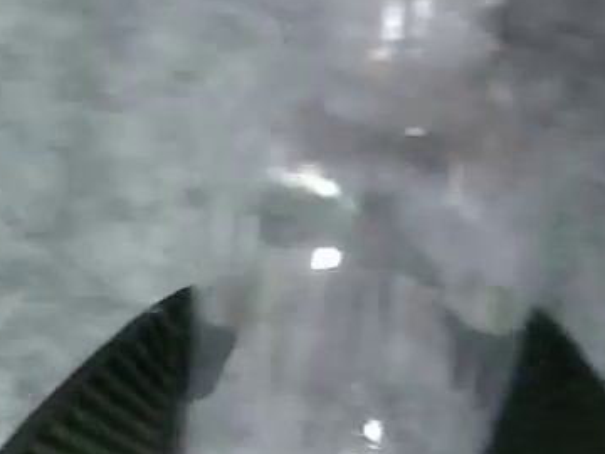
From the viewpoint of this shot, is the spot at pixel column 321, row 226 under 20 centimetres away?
Yes.
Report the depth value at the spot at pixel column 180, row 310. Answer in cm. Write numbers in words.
Eleven centimetres.
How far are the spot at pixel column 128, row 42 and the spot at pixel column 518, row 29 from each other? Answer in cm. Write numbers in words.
Six centimetres.
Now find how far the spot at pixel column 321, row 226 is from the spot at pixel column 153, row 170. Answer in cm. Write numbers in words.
Three centimetres.
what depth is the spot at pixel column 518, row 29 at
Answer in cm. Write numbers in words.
Ten centimetres.
